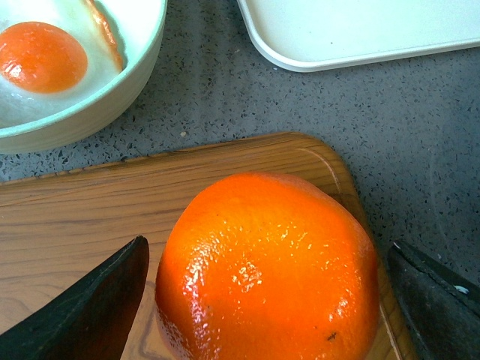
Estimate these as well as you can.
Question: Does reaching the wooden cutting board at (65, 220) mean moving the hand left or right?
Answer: Left

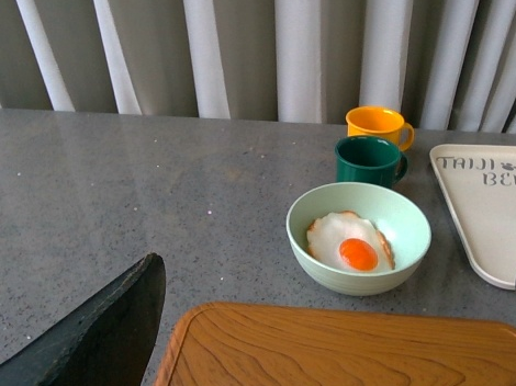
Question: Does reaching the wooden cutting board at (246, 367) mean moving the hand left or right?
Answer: Left

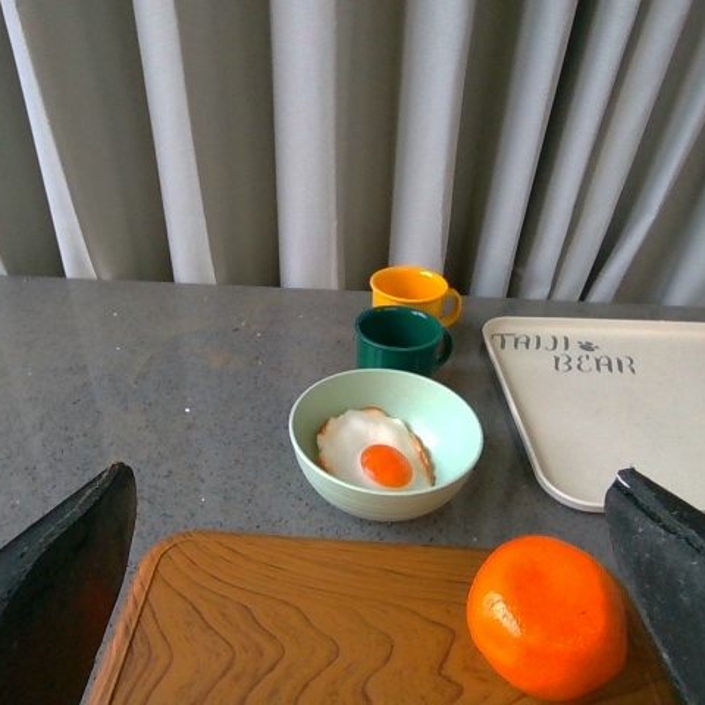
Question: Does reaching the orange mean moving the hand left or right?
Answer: Right

